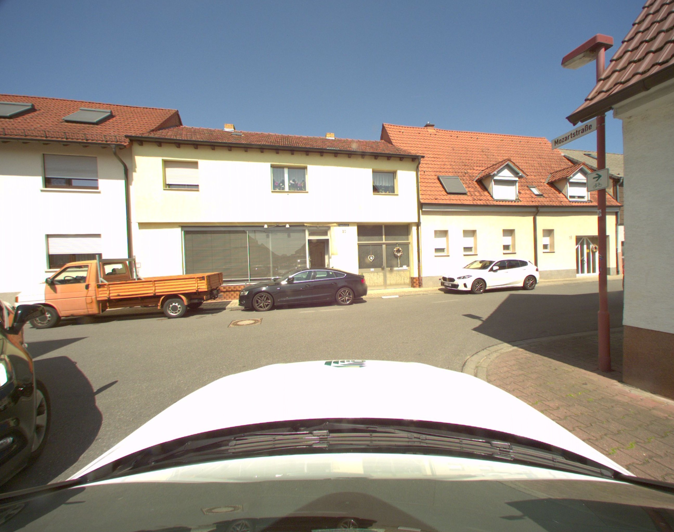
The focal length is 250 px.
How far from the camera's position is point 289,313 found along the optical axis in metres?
7.54

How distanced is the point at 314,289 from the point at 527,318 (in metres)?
6.06

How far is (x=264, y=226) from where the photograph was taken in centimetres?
1111

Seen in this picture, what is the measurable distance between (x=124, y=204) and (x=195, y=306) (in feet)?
16.7

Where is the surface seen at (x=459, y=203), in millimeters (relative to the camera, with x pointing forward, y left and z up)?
(12992, -6073, 3099)

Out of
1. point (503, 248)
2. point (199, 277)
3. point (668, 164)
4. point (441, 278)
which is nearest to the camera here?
point (668, 164)

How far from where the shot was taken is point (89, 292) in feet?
24.1

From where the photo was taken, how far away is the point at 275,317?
6951 millimetres

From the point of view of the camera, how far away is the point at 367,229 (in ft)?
41.3

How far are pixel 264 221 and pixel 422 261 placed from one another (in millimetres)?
7898

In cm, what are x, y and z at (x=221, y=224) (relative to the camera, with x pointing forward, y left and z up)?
(1080, 517, 168)

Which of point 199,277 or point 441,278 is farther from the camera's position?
point 441,278

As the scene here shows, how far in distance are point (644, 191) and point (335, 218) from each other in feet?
32.1

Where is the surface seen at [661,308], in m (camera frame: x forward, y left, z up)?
(2.69, -3.42, -0.47)

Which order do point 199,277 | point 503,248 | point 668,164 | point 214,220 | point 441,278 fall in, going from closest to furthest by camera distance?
1. point 668,164
2. point 199,277
3. point 214,220
4. point 441,278
5. point 503,248

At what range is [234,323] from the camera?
645cm

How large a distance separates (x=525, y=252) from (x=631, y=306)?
1326cm

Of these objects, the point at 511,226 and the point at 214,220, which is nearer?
the point at 214,220

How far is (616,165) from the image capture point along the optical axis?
299 cm

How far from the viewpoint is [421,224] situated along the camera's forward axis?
1283 centimetres

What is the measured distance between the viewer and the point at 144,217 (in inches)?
395

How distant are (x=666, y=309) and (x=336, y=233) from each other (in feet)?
33.2

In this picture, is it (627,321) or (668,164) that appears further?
(627,321)
